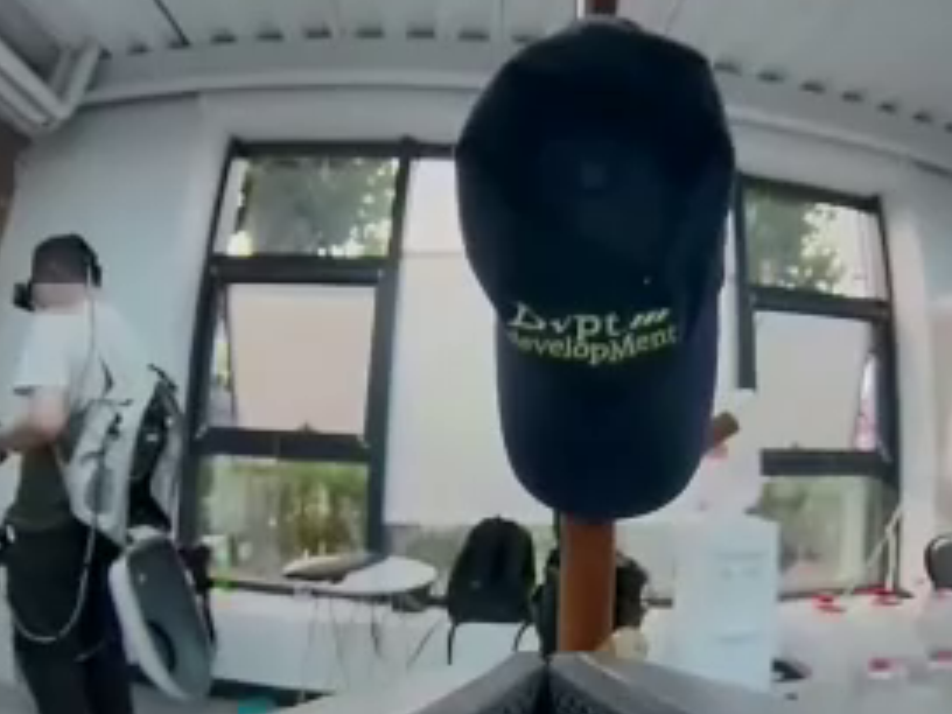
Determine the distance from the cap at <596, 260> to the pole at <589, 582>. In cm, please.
around 18.0 cm
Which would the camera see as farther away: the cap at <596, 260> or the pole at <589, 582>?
the pole
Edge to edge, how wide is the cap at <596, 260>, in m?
around 0.123 m
